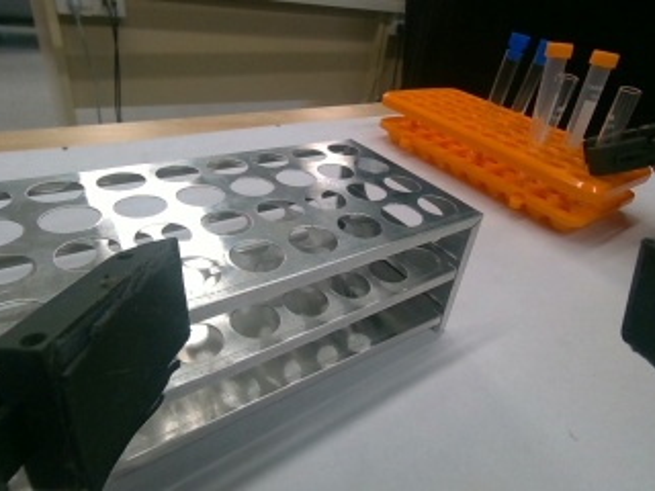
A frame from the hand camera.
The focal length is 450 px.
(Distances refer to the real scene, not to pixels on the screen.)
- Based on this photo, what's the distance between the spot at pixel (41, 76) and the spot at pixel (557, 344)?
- 320.3 cm
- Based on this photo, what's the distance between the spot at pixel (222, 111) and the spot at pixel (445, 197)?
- 161.1 cm
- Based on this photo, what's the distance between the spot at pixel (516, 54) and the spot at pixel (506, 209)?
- 13.8 cm
